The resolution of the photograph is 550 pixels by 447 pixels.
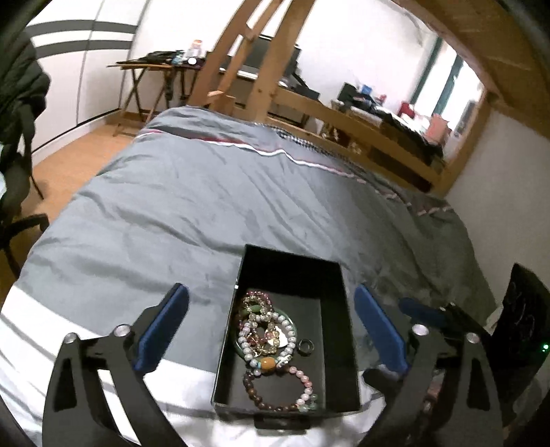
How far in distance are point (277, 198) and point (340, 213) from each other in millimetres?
147

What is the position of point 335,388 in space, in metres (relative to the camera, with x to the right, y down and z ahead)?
(0.061, 0.161, 0.158)

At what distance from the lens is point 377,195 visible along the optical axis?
56.7cm

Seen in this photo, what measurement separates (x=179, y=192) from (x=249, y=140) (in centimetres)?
28.4

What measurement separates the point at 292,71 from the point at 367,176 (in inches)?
56.42

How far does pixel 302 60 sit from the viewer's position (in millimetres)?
1544

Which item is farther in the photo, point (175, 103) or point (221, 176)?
point (175, 103)

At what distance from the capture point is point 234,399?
14.8 cm

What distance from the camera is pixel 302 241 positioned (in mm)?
339

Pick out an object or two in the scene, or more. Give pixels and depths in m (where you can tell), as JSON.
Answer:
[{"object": "dark ring", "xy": [306, 346]}, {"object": "wooden ladder", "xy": [262, 68], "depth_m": 0.678}, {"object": "open black box", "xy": [333, 324], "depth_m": 0.214}]

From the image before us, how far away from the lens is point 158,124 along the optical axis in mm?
468

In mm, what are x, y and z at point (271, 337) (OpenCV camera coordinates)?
(-3, 121, 206)

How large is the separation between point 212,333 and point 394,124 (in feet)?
3.662

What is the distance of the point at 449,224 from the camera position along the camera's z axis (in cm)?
57.5

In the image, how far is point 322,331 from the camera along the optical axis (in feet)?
0.759

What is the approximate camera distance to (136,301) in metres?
0.177

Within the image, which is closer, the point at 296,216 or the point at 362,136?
the point at 296,216

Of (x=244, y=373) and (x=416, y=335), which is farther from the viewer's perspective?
(x=244, y=373)
